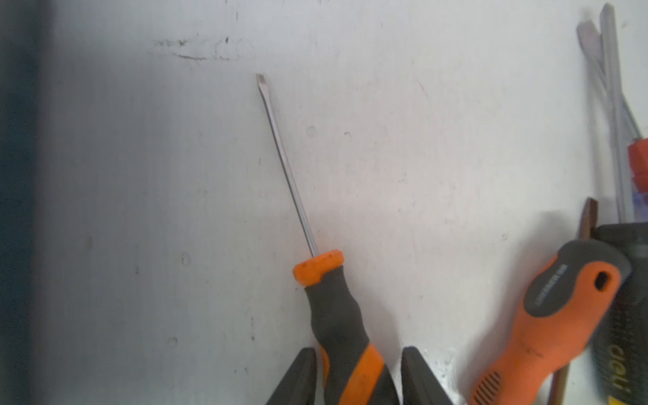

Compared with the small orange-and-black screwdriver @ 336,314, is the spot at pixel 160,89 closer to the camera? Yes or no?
No.
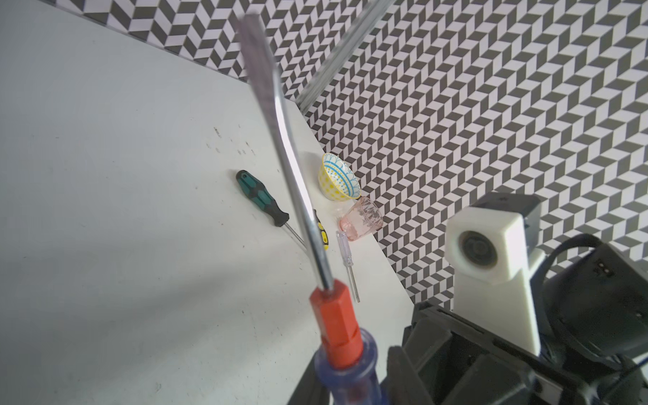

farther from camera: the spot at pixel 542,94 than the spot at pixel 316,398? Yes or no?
Yes.
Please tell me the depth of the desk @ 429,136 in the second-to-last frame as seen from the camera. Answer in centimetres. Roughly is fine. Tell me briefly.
It's about 11cm away.
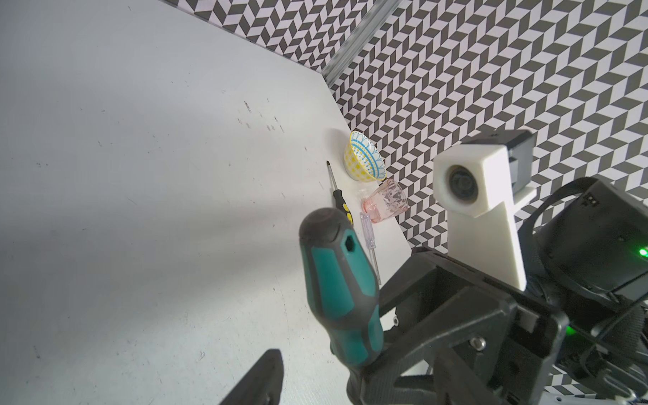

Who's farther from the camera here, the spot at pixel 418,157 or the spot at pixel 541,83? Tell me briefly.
The spot at pixel 418,157, I'd say.
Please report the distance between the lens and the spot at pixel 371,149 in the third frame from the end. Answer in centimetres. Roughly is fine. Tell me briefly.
Maybe 11cm.
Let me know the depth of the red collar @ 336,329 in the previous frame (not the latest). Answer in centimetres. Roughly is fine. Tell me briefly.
7cm, roughly.
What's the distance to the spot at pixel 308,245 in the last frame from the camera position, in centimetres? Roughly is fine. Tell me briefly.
Somewhere near 9cm.
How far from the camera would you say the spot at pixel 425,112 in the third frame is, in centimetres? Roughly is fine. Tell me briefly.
Estimated at 63cm.
